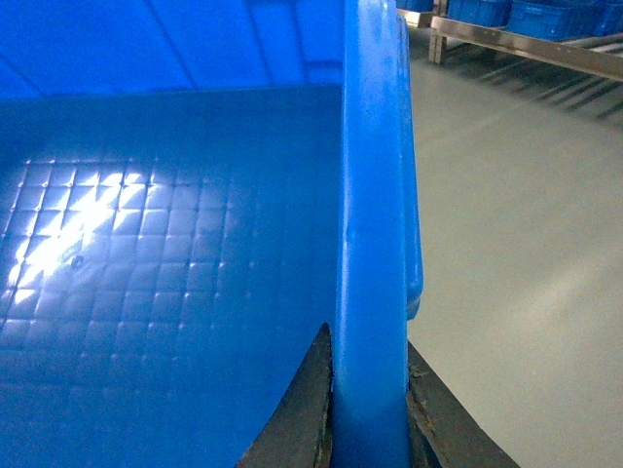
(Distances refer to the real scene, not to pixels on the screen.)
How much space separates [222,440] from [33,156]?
27.3 centimetres

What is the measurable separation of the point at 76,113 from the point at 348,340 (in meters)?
0.347

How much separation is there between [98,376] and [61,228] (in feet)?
0.393

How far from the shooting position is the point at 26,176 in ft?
1.023

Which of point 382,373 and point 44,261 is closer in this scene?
point 382,373

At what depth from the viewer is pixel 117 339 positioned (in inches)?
9.86

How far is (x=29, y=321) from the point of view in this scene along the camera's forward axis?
0.265 m

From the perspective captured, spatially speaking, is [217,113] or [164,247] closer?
[164,247]

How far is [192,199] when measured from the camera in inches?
11.20

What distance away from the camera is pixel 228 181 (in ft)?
0.940

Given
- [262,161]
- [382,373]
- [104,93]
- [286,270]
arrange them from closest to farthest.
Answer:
[382,373], [286,270], [262,161], [104,93]

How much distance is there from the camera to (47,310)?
0.266 metres

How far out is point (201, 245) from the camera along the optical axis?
26.9cm

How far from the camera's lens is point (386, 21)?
11.3cm

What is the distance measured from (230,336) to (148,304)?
62 mm

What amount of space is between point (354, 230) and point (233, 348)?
17.6 cm

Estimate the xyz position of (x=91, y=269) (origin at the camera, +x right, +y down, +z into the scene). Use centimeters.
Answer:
(-16.1, 2.0, 27.5)

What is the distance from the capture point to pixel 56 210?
297 millimetres

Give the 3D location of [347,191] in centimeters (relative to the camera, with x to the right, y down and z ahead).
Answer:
(0.7, -1.2, 9.3)

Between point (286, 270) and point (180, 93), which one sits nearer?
point (286, 270)

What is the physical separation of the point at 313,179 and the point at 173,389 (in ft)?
0.531

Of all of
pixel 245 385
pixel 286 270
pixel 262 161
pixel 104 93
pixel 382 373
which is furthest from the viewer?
pixel 104 93

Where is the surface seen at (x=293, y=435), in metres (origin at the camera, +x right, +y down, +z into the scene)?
(-0.004, 0.033, 0.065)
